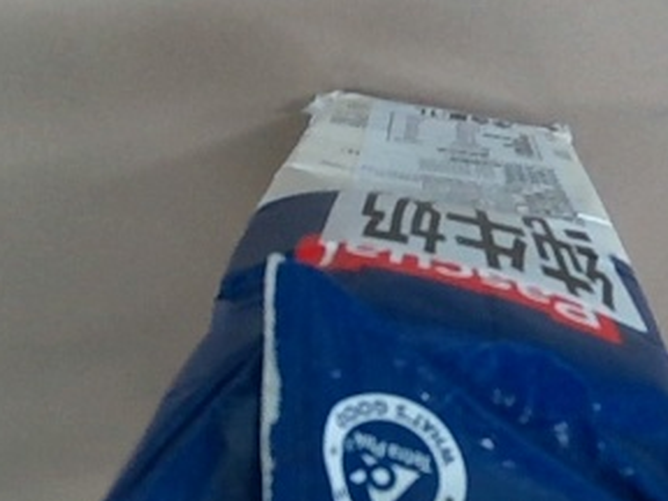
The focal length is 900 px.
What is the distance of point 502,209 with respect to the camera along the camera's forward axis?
17.3cm

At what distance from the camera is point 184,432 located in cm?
10.6

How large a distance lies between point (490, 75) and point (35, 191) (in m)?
0.137

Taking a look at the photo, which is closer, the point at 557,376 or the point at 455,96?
the point at 557,376

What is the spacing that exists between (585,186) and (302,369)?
11.7 cm

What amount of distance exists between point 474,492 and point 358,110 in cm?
15.8

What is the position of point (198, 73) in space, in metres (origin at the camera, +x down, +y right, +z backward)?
(-0.050, -0.037, -0.261)

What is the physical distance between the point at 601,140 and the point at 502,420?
175mm

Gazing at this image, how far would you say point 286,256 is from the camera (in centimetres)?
13.4

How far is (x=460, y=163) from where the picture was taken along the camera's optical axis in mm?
204

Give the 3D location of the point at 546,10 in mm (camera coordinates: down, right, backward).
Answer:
(-68, 60, -250)

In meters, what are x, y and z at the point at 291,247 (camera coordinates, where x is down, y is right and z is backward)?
(0.000, -0.006, -0.142)

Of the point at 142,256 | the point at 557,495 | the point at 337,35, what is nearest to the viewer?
the point at 557,495

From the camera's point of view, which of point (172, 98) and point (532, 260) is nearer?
point (532, 260)

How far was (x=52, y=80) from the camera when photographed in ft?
0.864

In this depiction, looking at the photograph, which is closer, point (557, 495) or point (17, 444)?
point (557, 495)

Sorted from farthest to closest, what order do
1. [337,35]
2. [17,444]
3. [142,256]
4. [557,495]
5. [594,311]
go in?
[17,444] → [142,256] → [337,35] → [594,311] → [557,495]

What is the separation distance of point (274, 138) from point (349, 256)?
0.134 m

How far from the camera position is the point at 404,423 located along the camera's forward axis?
104mm

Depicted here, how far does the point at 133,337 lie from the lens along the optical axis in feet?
0.951

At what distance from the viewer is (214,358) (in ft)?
0.387

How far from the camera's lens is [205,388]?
11.2cm

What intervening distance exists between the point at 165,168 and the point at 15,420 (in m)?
0.101
